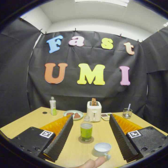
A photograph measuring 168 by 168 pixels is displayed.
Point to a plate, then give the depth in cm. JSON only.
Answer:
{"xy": [75, 116], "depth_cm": 65.3}

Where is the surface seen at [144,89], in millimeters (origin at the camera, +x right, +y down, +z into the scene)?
(919, 84, 877)

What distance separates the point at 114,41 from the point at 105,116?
49.64 inches

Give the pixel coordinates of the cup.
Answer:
(102,148)

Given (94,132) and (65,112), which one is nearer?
(94,132)

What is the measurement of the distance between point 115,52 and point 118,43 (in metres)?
0.252

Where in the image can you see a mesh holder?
[127, 113]

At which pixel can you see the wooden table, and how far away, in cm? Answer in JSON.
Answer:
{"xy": [34, 119], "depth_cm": 48.3}

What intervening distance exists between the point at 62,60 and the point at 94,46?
20.51 inches

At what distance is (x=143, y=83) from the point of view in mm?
888

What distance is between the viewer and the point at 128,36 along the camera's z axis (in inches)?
38.42

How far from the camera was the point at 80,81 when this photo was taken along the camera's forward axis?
91.9 cm

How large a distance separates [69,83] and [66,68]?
219 mm

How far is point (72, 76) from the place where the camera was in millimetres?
921

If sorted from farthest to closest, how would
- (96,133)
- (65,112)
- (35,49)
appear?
(35,49)
(65,112)
(96,133)

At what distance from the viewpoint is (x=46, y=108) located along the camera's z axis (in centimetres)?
81.9

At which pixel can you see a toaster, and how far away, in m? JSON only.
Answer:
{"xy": [94, 110], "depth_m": 0.569}

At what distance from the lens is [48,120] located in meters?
0.519

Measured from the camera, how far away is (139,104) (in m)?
0.866

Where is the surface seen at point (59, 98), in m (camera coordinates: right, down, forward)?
(-0.304, 0.201, 0.888)

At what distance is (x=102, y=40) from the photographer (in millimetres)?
973

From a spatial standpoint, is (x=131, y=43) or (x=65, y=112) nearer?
(x=65, y=112)

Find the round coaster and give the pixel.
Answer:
[89, 142]
